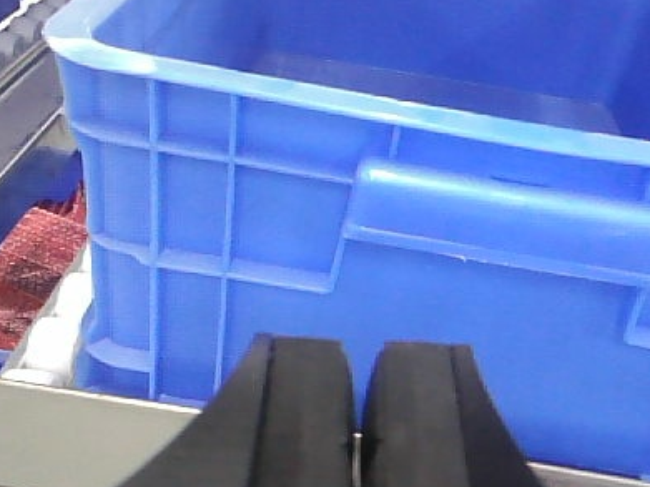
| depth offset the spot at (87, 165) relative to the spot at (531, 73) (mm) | -355 |
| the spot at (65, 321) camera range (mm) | 420 |
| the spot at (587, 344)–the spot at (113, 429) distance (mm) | 197 |
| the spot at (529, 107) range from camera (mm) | 637 |
